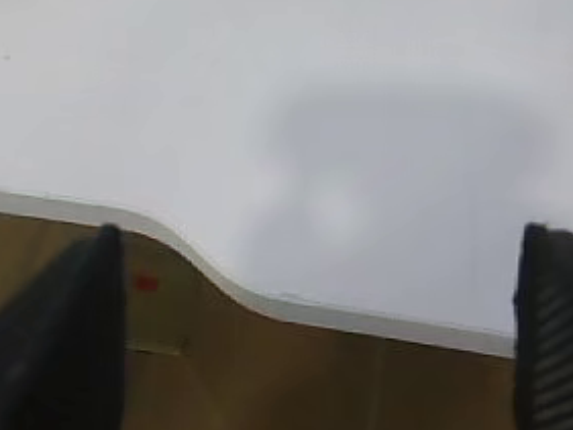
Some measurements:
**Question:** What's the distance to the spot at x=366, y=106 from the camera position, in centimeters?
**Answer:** The camera is 37.8 centimeters from the spot at x=366, y=106.

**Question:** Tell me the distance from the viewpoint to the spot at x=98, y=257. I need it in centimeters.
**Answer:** About 11.1 centimeters from the camera.

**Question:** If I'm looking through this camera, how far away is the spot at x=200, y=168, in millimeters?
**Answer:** 369 millimeters, roughly.

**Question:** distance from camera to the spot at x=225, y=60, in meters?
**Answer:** 0.393 meters or so.

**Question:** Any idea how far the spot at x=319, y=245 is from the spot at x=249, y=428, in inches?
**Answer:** roughly 35.8 inches

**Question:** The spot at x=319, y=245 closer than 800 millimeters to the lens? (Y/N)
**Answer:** Y

